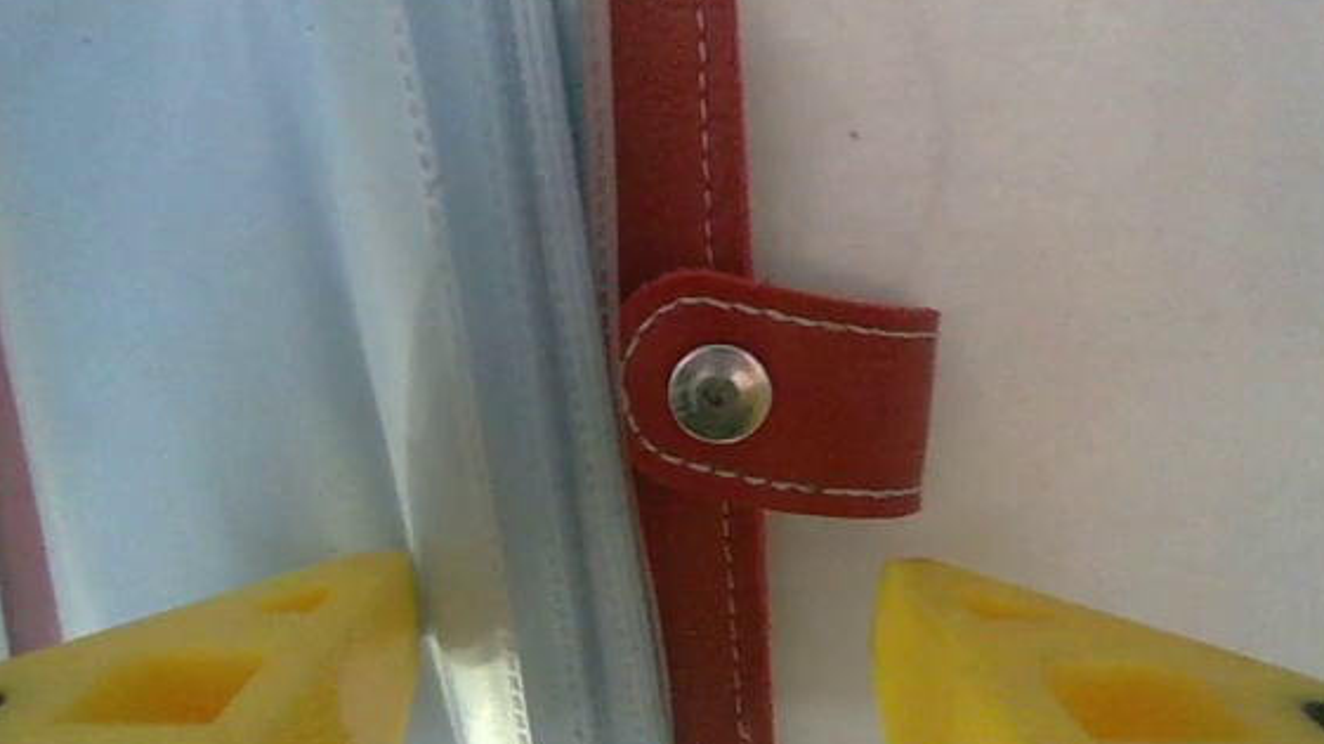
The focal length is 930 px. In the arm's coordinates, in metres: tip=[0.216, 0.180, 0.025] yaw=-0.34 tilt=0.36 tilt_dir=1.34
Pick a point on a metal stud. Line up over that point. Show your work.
Metal stud: pixel (721, 395)
Going straight down, the gripper lands at: (648, 601)
Gap right in the image ≈ 0.007 m
Gap up in the image ≈ 0.023 m
Image right, in the arm's axes = (cos(yaw), sin(yaw)) = (cos(-0.34), sin(-0.34)) = (0.943, -0.333)
Image up, in the arm's axes = (-sin(yaw), cos(yaw)) = (0.333, 0.943)
Move = gap right × image right + gap up × image up = 0.007 × (0.943, -0.333) + 0.023 × (0.333, 0.943) = (0.014, 0.019) m
Goal = tip + move = (0.216, 0.180) + (0.014, 0.019) = (0.230, 0.199) m
Length of the move = √(0.014² + 0.019²) = 0.024 m
Lined up before the move (within 0.02 m)? 0.024 ≥ 0.02, so no
